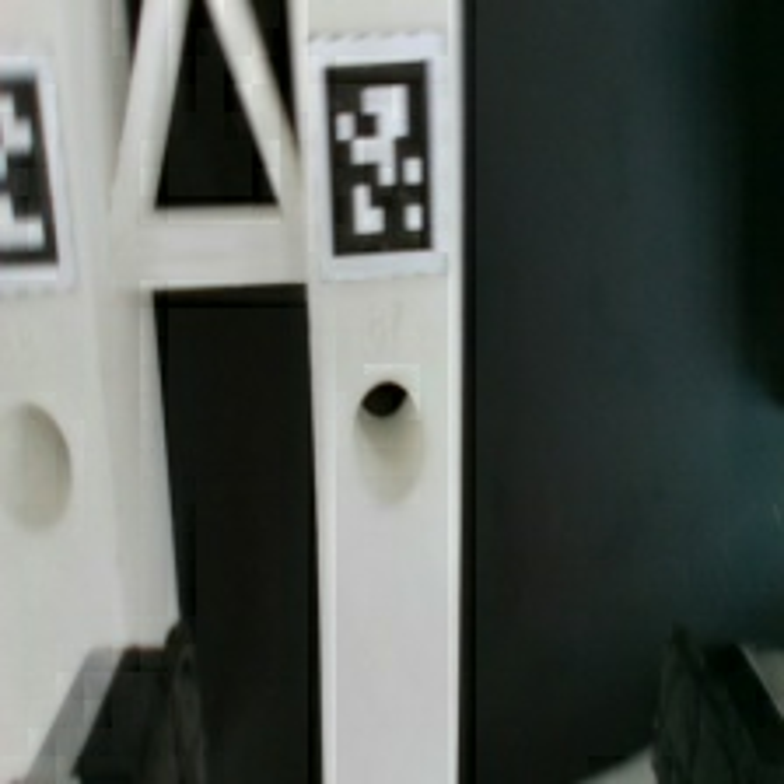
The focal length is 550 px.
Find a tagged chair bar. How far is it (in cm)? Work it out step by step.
Location: (379, 526)
Opposite edges: (320, 391), (460, 391)
Span in pixels = 460 - 320 = 140 px
Actual span ≈ 2.9 cm
Distance = focal length * actual span / span in pixels = 550 * 2.9 / 140 = 11.4 cm
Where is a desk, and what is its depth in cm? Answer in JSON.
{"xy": [596, 351], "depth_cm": 14.6}
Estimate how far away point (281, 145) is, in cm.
11.1
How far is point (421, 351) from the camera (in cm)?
11.3
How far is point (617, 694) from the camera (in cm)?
16.4
